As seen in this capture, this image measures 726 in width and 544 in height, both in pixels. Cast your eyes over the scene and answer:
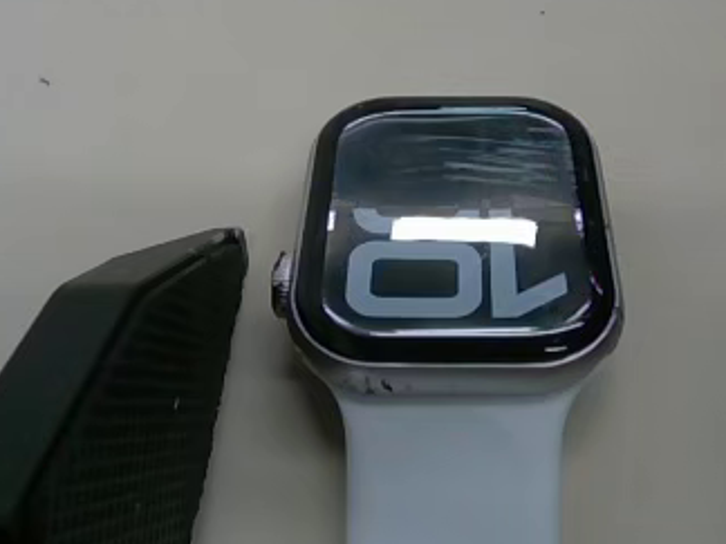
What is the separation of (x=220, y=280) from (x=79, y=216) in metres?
0.030

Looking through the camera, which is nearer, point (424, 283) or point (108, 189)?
point (424, 283)

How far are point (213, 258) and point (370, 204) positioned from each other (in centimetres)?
1.8

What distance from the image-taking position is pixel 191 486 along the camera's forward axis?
90mm

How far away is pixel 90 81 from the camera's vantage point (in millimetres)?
131

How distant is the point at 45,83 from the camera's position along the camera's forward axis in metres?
0.132

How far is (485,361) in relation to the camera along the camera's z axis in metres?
0.087

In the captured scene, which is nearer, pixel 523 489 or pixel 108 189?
pixel 523 489

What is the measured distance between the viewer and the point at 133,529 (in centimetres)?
7.4

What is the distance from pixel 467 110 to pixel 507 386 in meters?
0.034

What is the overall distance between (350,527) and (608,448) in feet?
0.096

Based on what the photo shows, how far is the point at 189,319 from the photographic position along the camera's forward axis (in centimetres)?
8.9

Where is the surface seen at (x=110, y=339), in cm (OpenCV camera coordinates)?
(-1.9, 0.5, 7.2)

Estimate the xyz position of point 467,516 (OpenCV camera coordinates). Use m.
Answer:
(0.010, 0.024, 0.089)

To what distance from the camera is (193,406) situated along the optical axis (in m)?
0.090

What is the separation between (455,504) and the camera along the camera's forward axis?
8.9 cm

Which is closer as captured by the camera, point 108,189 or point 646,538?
point 646,538

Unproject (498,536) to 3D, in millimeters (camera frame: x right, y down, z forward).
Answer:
(13, 26, 88)

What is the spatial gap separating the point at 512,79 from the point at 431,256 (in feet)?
0.141

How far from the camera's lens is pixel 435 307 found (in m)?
0.090

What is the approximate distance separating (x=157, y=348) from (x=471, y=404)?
32mm
